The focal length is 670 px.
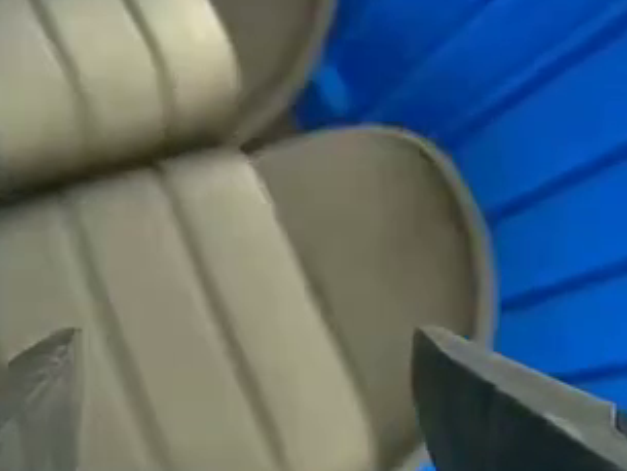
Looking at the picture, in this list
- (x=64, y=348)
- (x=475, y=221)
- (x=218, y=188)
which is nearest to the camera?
(x=64, y=348)

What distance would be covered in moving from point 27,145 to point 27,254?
0.086 feet

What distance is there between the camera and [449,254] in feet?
0.664

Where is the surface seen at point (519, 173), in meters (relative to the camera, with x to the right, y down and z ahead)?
(0.068, -0.021, 0.242)

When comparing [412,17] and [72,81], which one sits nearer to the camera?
[72,81]

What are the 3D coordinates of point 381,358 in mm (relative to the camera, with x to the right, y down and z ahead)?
(18, 33, 187)

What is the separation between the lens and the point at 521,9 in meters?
0.221

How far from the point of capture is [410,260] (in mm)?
199

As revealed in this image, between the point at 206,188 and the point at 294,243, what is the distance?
0.098 feet

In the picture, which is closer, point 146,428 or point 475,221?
point 146,428

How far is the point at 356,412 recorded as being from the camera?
6.65 inches

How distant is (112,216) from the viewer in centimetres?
15.8

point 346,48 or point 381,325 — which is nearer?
point 381,325

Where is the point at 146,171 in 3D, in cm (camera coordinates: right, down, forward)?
(-4.3, -1.7, 17.0)

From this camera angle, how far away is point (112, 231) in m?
0.157

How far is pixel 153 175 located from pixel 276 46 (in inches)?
2.56

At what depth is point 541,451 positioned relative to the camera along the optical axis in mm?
80

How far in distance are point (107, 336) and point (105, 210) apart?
0.103ft

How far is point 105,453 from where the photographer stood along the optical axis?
0.451 ft

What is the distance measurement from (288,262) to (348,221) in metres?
0.030

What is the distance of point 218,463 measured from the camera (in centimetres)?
14.8

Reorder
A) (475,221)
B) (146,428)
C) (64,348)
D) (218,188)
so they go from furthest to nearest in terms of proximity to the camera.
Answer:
(475,221) → (218,188) → (146,428) → (64,348)

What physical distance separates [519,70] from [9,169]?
0.531 ft
